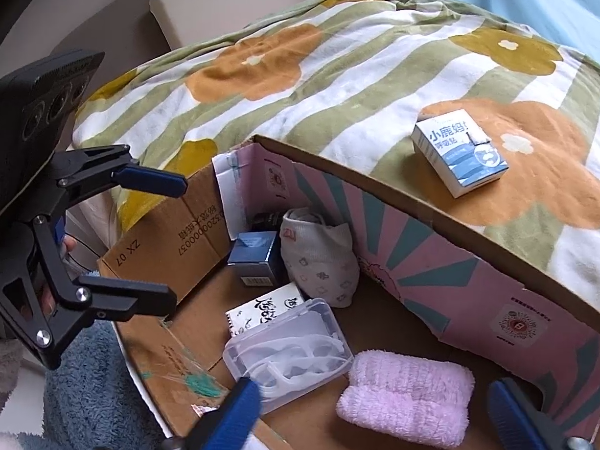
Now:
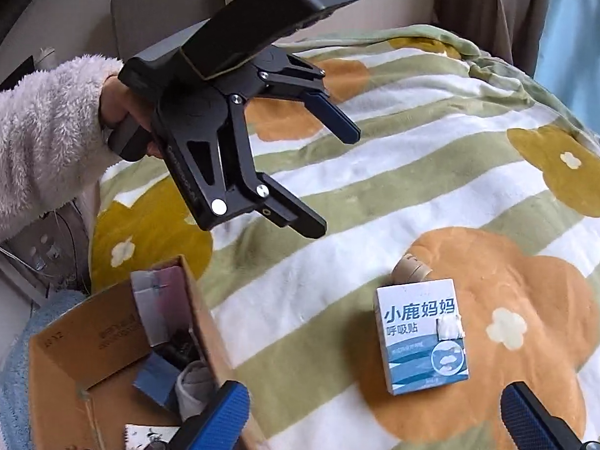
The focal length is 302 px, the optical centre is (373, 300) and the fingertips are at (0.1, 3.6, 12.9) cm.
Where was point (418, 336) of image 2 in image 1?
[459, 144]
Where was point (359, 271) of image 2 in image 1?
[389, 136]
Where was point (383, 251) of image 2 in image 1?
[399, 124]
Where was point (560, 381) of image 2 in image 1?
[575, 170]
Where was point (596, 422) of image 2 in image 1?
out of view
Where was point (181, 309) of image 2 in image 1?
[261, 186]
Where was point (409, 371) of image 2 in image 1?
[465, 168]
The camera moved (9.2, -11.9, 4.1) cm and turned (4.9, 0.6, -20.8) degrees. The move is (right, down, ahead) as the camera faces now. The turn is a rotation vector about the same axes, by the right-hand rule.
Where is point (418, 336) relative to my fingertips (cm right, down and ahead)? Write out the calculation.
In image 1: (459, 144)
Lens distortion: too large to triangulate
Estimated depth ≈ 23.2 cm
Right of the camera = (x - centre x) × depth / focal length = (418 - 373) × 23.2 / 302 = 3.5 cm
Down from the camera = (y - centre y) × depth / focal length = (336 - 300) × 23.2 / 302 = 2.8 cm
Offset = (right, down, depth) - fingertips = (3.5, 2.8, 23.2) - (0.1, 3.6, 12.9) = (3.4, -0.8, 10.3) cm
Between the fingers? no
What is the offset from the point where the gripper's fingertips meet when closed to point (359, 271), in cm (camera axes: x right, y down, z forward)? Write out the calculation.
In image 1: (389, 136)
Lens distortion: too large to triangulate
Estimated depth ≈ 29.5 cm
Right of the camera = (x - centre x) × depth / focal length = (359 - 373) × 29.5 / 302 = -1.4 cm
Down from the camera = (y - centre y) × depth / focal length = (271 - 300) × 29.5 / 302 = -2.8 cm
Offset = (right, down, depth) - fingertips = (-1.4, -2.8, 29.5) - (0.1, 3.6, 12.9) = (-1.5, -6.4, 16.6) cm
Between the fingers? no
